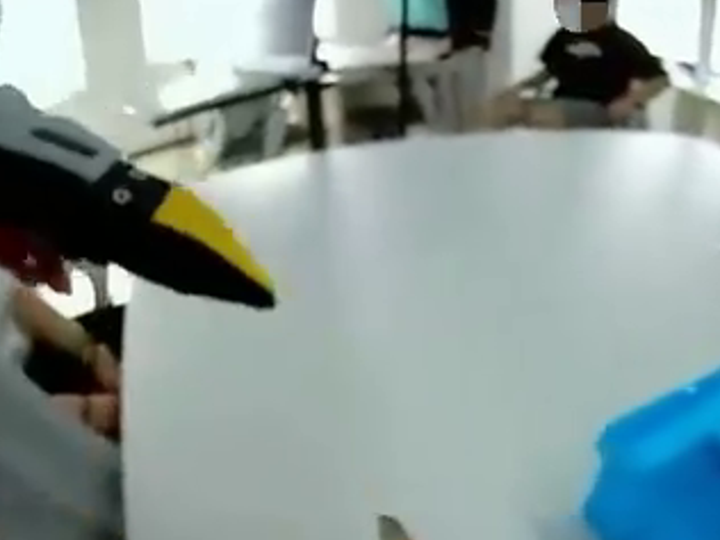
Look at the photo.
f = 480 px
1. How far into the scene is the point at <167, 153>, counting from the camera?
~368.5 centimeters
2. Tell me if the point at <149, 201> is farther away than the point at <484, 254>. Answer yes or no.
no
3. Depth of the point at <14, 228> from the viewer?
~14.0 centimeters
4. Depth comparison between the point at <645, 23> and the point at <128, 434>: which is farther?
the point at <645, 23>
